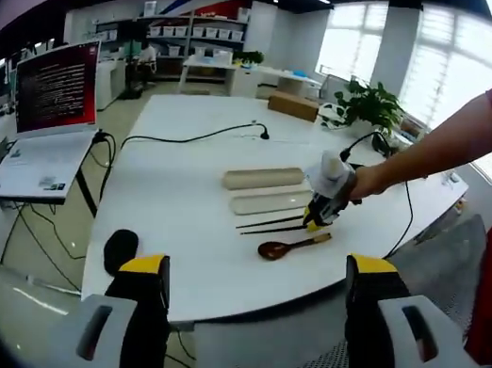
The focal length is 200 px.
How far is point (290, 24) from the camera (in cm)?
503.4
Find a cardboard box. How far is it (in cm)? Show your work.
Position in the image: (288, 104)
Opposite edges: (270, 98), (317, 112)
Size in the image = sqrt((317 - 270)**2 + (112 - 98)**2) = 49 px
Actual size ~ 29.2 cm
Depth = focal length * actual size / size in the image = 200 * 29.2 / 49 = 119.2 cm
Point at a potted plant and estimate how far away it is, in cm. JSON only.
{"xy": [370, 108], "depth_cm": 100.2}
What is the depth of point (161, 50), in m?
4.513
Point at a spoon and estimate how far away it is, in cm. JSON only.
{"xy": [271, 249], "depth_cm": 36.0}
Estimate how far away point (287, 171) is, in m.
0.599
